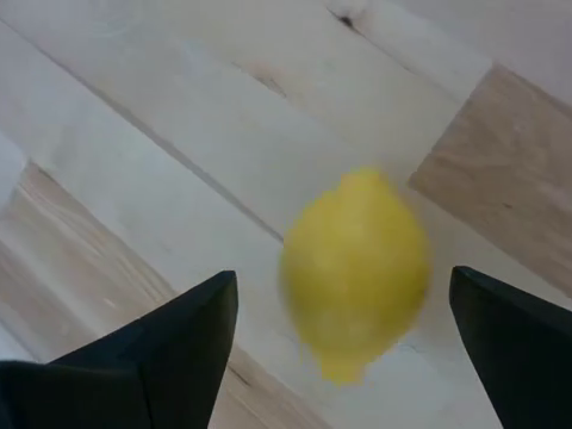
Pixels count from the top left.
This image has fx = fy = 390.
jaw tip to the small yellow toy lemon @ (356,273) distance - 5 mm
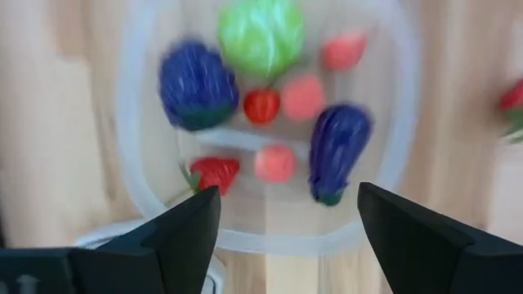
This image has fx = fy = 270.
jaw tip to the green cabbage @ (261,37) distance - 88 mm
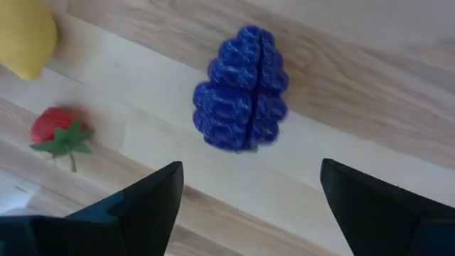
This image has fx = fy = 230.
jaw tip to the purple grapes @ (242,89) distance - 38 mm
